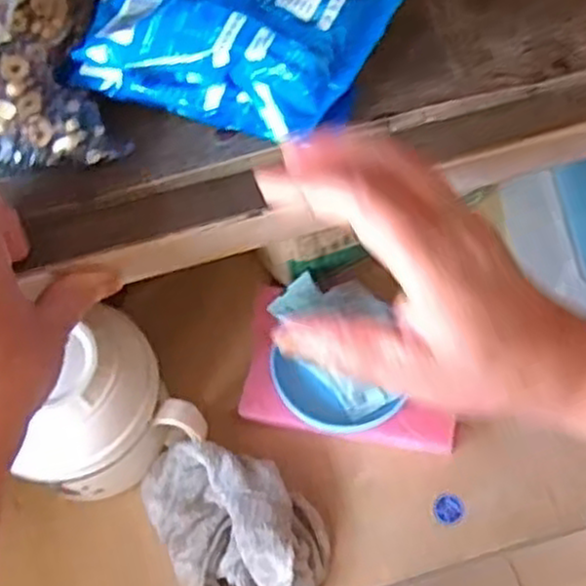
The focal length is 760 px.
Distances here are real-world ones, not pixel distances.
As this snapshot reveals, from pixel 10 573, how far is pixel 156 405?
197 mm

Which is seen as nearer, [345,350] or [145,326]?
[345,350]

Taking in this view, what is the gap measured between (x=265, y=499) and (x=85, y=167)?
0.303 metres

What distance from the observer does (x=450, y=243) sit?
11.81 inches

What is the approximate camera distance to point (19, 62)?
39.5 cm

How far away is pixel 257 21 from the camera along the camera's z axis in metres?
0.372

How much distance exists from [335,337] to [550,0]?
267 mm

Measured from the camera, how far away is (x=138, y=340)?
581 mm

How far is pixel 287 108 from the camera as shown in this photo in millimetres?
384

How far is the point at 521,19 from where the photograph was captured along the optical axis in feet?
1.436

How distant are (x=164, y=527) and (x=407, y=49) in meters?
0.399

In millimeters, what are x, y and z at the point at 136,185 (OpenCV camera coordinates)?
(-82, -56, 394)

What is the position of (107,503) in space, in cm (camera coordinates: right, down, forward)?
(-15.9, 18.1, 65.6)

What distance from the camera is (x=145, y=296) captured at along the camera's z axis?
666mm

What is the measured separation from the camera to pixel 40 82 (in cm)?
39.7

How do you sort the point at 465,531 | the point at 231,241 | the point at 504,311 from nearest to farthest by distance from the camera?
the point at 504,311
the point at 231,241
the point at 465,531

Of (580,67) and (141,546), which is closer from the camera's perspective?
(580,67)

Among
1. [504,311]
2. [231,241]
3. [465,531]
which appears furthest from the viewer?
[465,531]

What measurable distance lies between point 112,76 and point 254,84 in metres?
0.082

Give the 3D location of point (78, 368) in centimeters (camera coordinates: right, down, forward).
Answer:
(-15.1, 5.3, 53.4)

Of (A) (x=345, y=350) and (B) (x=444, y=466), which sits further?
(B) (x=444, y=466)

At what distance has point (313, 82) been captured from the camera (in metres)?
0.383

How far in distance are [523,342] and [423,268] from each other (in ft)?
0.162
